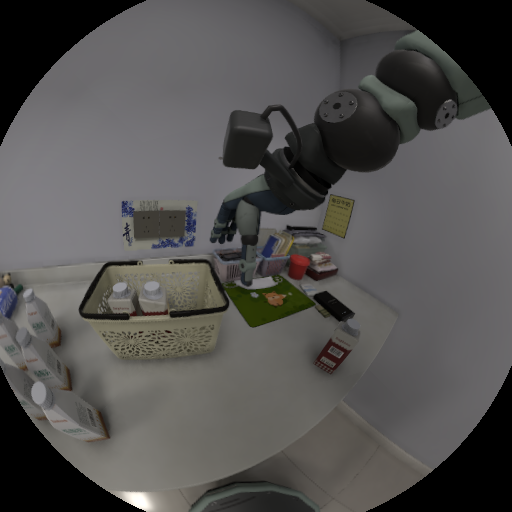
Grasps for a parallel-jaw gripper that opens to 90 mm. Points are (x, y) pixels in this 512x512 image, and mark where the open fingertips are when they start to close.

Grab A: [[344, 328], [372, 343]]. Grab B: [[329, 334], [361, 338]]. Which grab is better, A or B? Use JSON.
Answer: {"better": "B", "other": "finger_hits_object"}

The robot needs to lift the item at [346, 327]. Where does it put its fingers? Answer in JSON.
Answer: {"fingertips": [[331, 326], [360, 343]]}

